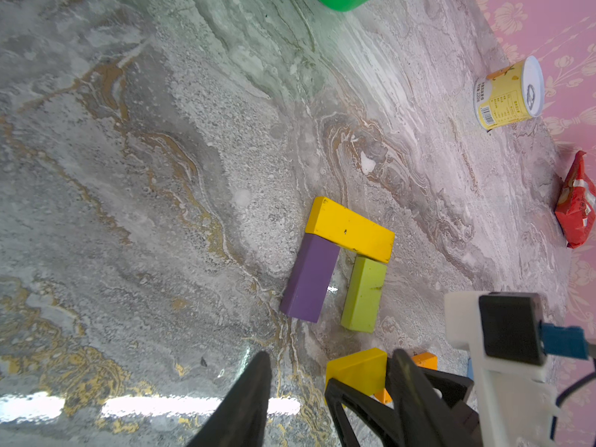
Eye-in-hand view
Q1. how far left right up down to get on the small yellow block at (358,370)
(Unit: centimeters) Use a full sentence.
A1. Lining up the fingers on the small yellow block at (358,370) means moving them 2.2 centimetres to the right and 10.6 centimetres down.

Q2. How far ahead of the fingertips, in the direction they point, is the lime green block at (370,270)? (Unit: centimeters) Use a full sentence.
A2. The forward distance from the fingertips along the gripper's axis to the lime green block at (370,270) is 12.3 centimetres.

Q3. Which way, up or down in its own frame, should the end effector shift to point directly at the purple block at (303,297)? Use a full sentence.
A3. In the end effector's frame, pointing straight at the purple block at (303,297) requires the gripper to move down.

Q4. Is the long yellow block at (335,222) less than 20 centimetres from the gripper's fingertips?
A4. Yes.

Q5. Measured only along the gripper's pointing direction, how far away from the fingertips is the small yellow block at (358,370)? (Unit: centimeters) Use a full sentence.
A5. Along the tool axis, the small yellow block at (358,370) sits beyond the tool tip by 6.8 centimetres.

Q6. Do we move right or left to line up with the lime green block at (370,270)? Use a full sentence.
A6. The side of the gripper that the lime green block at (370,270) is on is the right.

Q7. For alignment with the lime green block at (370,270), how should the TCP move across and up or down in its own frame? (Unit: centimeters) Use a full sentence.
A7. To center the lime green block at (370,270) on the tool axis, the gripper moves 3.6 centimetres to the right and 5.5 centimetres down.

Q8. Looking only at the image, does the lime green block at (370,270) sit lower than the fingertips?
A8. No.

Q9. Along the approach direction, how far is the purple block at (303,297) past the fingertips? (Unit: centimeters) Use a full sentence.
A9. Counting only the direction the gripper points, the purple block at (303,297) is ahead of the jaw tips by 8.3 centimetres.

